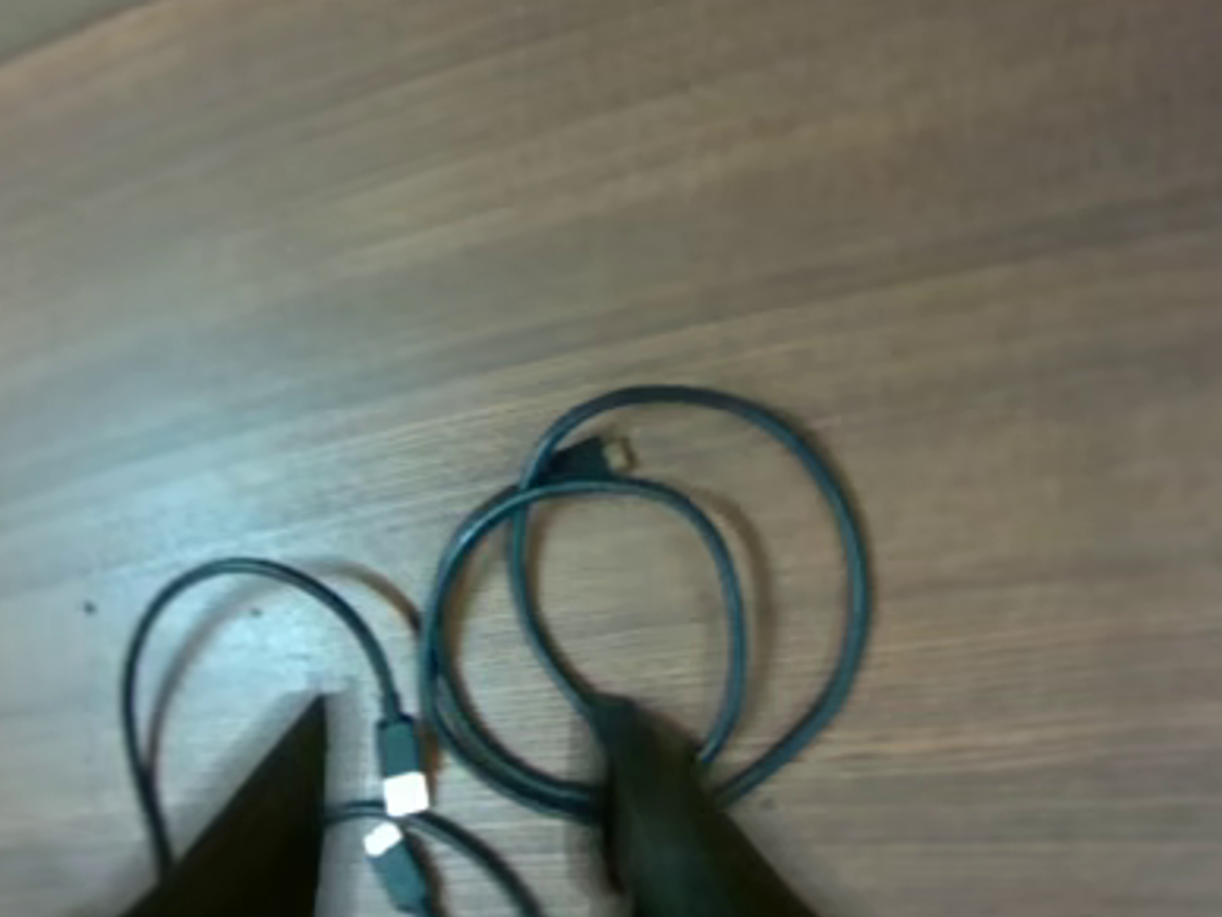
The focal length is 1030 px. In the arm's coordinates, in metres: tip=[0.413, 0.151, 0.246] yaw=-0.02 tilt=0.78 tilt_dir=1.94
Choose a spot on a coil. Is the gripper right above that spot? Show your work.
Coil: at (662, 398)
Where the gripper would land: (760, 690)
Gap right in the image ≈ -0.027 m
Gap up in the image ≈ 0.098 m
Image right, in the arm's axes = (cos(yaw), sin(yaw)) = (cos(-0.02), sin(-0.02)) = (1.000, -0.020)
Image up, in the arm's axes = (-sin(yaw), cos(yaw)) = (0.020, 1.000)
Move = gap right × image right + gap up × image up = -0.027 × (1.000, -0.020) + 0.098 × (0.020, 1.000) = (-0.025, 0.099) m
New position = tip + move = (0.413, 0.151) + (-0.025, 0.099) = (0.388, 0.250) m
Length of the move = √((-0.025)² + 0.099²) = 0.102 m
Lined up (within 0.02 m)? 0.102 ≥ 0.02, so no
